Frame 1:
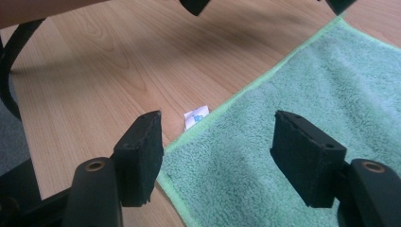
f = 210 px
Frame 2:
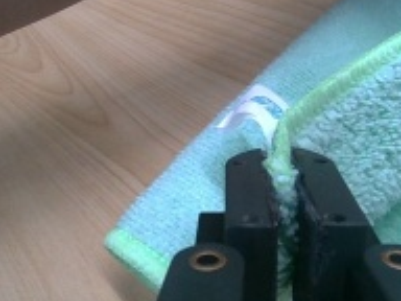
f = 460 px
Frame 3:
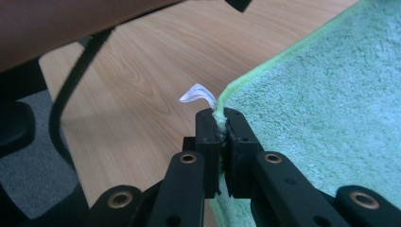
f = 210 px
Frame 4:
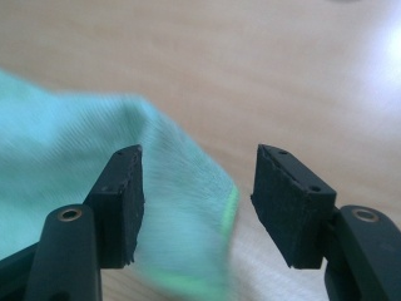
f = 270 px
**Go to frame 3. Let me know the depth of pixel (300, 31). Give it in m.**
Maybe 0.311 m.

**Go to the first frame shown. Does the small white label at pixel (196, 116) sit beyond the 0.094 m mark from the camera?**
yes

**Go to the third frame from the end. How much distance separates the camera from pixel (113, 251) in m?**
That's 0.152 m.

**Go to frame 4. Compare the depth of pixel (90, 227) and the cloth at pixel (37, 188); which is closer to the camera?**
That's pixel (90, 227).

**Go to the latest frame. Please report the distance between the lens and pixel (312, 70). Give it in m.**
The depth is 0.247 m.

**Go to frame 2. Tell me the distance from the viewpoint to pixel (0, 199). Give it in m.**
That's 0.209 m.

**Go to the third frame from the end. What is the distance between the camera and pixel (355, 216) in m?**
Maybe 0.075 m.

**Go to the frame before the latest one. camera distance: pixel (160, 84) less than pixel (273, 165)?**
no

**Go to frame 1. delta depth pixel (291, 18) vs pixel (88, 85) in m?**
0.051 m behind.

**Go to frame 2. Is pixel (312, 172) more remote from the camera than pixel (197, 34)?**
no

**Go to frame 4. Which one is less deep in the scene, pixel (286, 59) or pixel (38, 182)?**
Pixel (38, 182), it seems.

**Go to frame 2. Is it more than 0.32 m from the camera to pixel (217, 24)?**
no

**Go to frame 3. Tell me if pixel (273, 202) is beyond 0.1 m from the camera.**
no

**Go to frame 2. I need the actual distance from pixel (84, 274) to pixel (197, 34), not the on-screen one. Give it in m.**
Around 0.143 m.

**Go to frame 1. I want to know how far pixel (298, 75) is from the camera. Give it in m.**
Its depth is about 0.186 m.

